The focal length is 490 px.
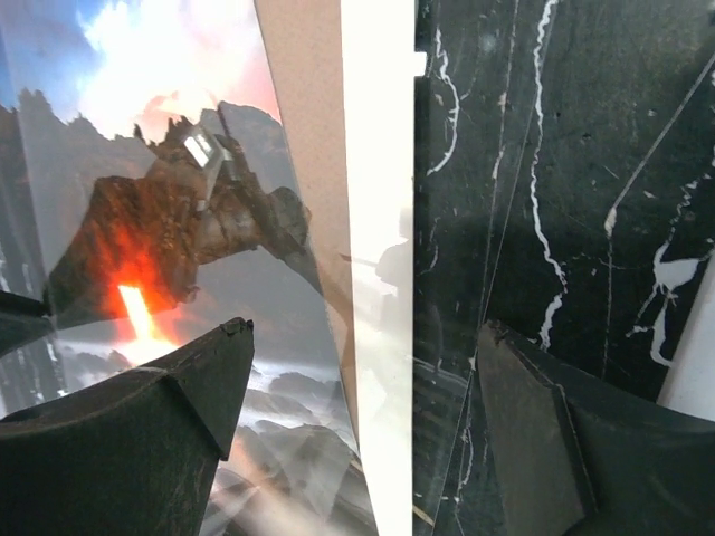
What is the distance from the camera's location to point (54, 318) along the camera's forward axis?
0.363m

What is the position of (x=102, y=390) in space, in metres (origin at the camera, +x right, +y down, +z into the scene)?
(-0.047, 0.022, 0.091)

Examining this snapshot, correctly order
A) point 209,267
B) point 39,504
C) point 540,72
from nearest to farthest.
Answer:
point 39,504, point 540,72, point 209,267

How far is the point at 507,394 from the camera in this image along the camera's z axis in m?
0.113

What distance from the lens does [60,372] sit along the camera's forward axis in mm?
392

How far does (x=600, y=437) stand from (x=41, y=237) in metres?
0.367

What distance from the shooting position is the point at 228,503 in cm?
28.0

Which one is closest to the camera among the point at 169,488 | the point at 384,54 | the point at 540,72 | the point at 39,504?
the point at 39,504

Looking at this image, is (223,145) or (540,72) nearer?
(540,72)

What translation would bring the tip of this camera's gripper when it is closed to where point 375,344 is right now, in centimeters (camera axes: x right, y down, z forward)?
(0.5, 0.9, 2.6)

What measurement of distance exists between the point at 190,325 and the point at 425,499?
0.467ft

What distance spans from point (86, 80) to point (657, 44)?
0.249 metres

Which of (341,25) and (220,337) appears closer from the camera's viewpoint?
(220,337)

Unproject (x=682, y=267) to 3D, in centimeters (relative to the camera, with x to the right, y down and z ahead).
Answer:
(7.9, 0.0, 11.3)

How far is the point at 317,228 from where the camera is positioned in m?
0.178

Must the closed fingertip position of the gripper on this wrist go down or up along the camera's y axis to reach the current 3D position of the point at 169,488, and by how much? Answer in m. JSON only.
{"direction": "down", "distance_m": 0.023}

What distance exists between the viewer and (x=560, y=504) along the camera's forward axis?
3.14 inches

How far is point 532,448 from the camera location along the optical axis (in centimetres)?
9.4

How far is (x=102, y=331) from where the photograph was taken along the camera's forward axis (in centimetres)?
31.8

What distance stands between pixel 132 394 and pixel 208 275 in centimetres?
14.6

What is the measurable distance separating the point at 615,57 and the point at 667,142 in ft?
0.077

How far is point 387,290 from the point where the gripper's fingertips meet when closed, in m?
0.022

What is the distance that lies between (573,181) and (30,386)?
498 mm

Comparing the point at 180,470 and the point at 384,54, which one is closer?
the point at 180,470

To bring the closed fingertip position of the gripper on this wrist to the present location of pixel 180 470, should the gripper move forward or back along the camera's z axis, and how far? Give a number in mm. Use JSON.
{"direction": "back", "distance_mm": 51}

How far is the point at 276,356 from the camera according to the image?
8.42 inches

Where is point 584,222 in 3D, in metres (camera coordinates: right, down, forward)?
(0.060, -0.012, 0.124)
